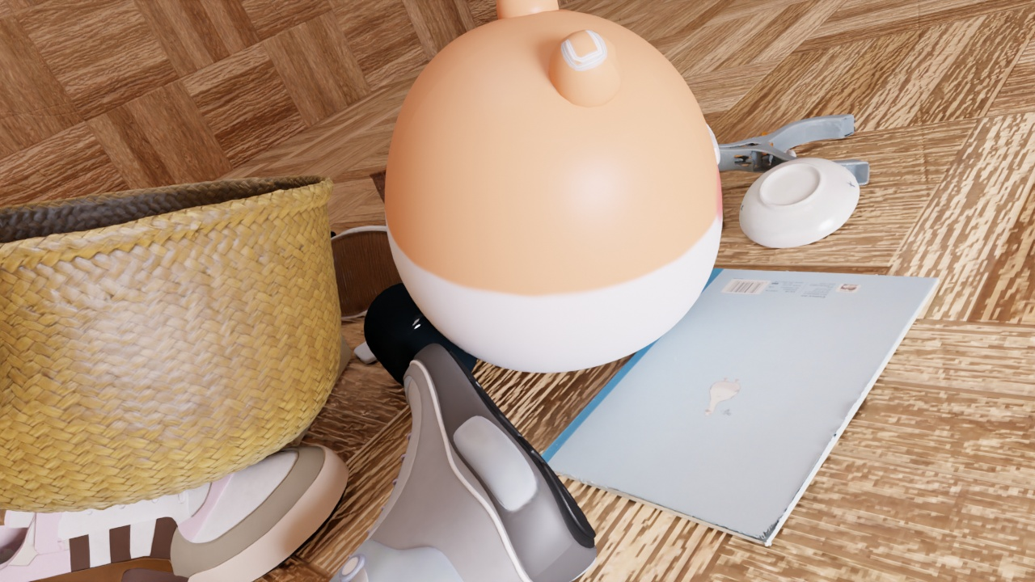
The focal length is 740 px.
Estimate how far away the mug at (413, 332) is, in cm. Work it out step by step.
Opposite edges: (388, 287), (471, 372)
Physical size ≈ 10.8 cm
Apparent size = √((471 - 388)² + (372 - 287)²) = 119 px
Depth = focal length × physical size / apparent size = 740 × 10.8 / 119 = 67.2 cm
